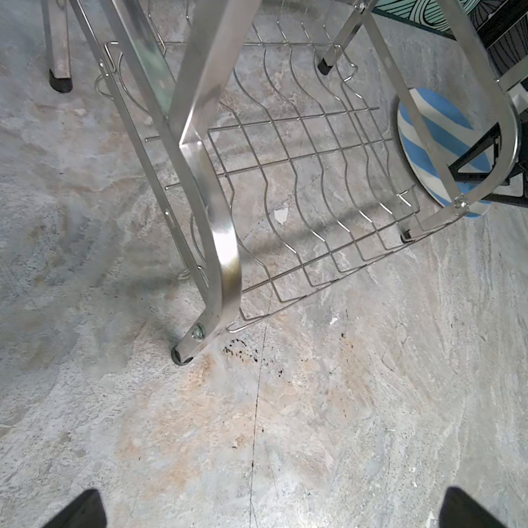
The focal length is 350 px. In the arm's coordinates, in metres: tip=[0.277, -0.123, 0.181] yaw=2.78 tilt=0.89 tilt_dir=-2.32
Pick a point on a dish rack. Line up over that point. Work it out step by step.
Dish rack: at (250, 106)
Where the gripper would land: (161, 462)
Error right in the image: about 0.056 m
Error up in the image: about 0.323 m
Image right, in the arm's axes = (cos(yaw), sin(yaw)) = (cos(2.78), sin(2.78)) = (-0.935, 0.354)
Image up, in the arm's axes = (-sin(yaw), cos(yaw)) = (-0.354, -0.935)
Move = error right * image right + error up * image up = 0.056 * (-0.935, 0.354) + 0.323 * (-0.354, -0.935) = (-0.167, -0.282) m
New position = tip + move = (0.277, -0.123) + (-0.167, -0.282) = (0.110, -0.405) m
Distance to move = sqrt((-0.167)^2 + (-0.282)^2) = 0.328 m
Lined up before moving (within 0.02 m)? 0.328 >= 0.02, so no
